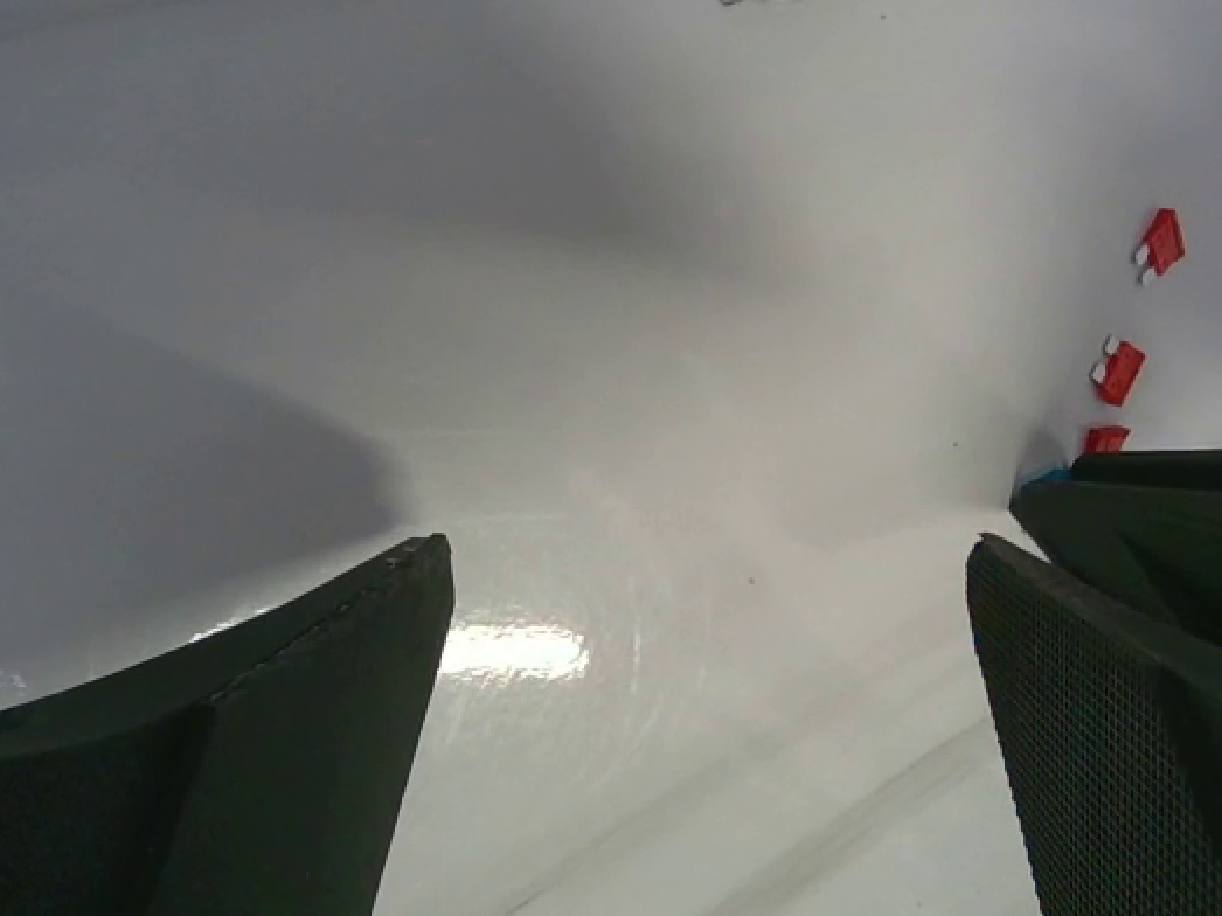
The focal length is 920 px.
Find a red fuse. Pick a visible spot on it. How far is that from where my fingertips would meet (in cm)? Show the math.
Where the fingertips would meet: pixel (669, 546), depth ≈ 15.0 cm
Red fuse: pixel (1115, 375), depth ≈ 28.8 cm
Forward = object depth − fingertip depth = 28.8 − 15.0 = 13.8 cm
Right of the fingertips ≈ 13.5 cm
Down from the fingertips ≈ -3.7 cm
Straight-line distance = √(forward² + right² + down²) = √(13.8² + 13.5² + (-3.7)²) = 19.7 cm
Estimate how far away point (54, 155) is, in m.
0.11
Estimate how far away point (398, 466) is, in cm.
15.4
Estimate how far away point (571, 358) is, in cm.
16.8
